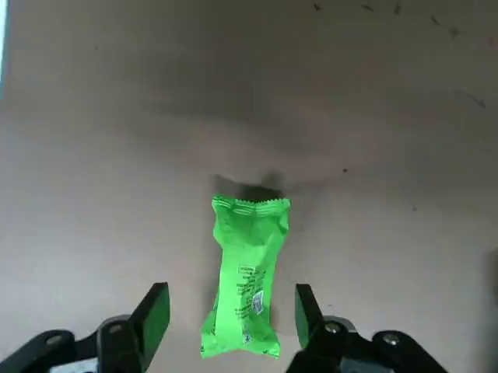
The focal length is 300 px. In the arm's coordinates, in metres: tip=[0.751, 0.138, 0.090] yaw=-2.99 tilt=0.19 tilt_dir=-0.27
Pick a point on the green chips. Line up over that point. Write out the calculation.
Green chips: at (245, 276)
Where the gripper would land: (244, 274)
Offset right in the image ≈ 0.001 m
Offset up in the image ≈ -0.001 m
Image right, in the arm's axes = (cos(yaw), sin(yaw)) = (cos(-2.99), sin(-2.99)) = (-0.989, -0.151)
Image up, in the arm's axes = (-sin(yaw), cos(yaw)) = (0.151, -0.989)
Move = offset right · image right + offset up · image up = 0.001 · (-0.989, -0.151) + (-0.001) · (0.151, -0.989) = (-0.001, 0.001) m
New position = tip + move = (0.751, 0.138) + (-0.001, 0.001) = (0.750, 0.139) m
Length of the move = √((-0.001)² + 0.001²) = 0.001 m
Lined up already (within 0.02 m)? 0.001 < 0.02, so yes
